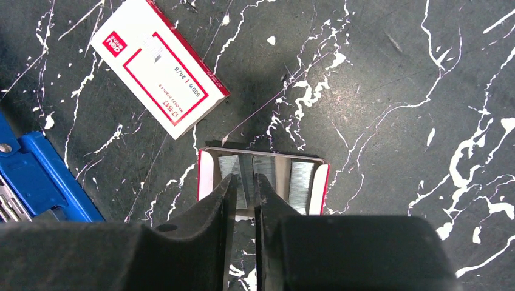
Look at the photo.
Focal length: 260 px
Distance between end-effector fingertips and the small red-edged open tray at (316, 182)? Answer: 4.1 cm
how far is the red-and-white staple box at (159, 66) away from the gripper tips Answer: 7.6 cm
